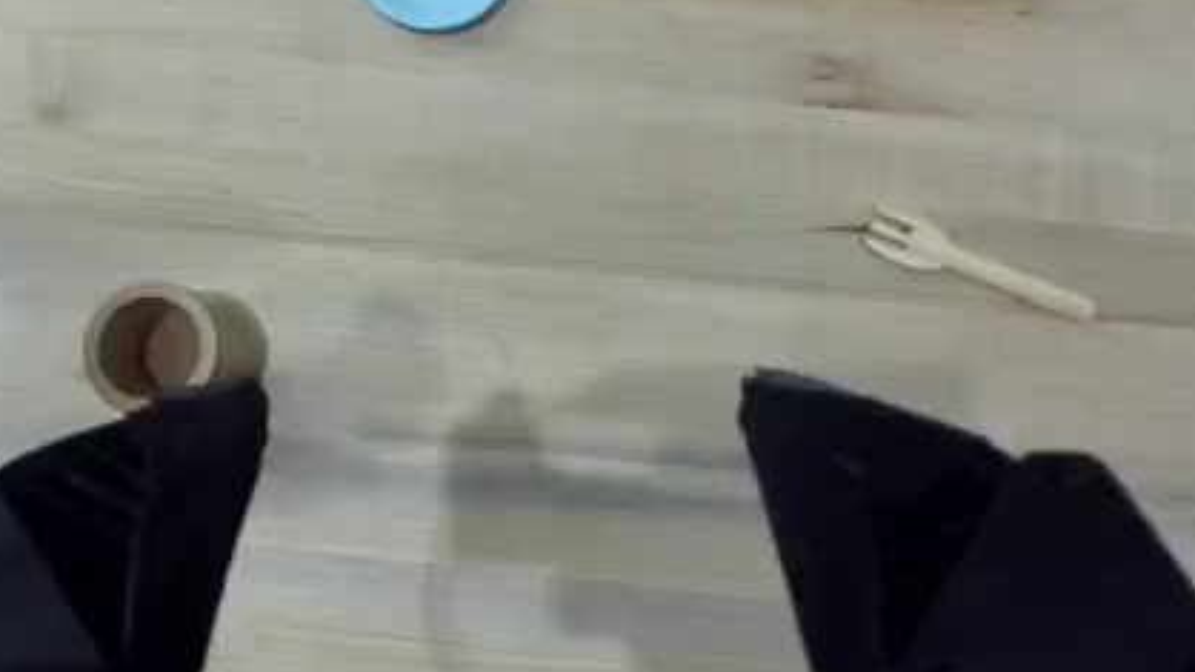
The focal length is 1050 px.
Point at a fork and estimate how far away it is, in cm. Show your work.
Position in the image: (904, 238)
Edges: (865, 226), (1092, 302)
Apparent span = √((1092 − 865)² + (302 − 226)²) = 239 px
Physical span ≈ 11.3 cm
Depth = focal length × physical span / apparent span = 1050 × 11.3 / 239 = 49.6 cm
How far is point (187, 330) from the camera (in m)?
0.481
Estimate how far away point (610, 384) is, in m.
0.499
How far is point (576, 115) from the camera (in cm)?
50.9
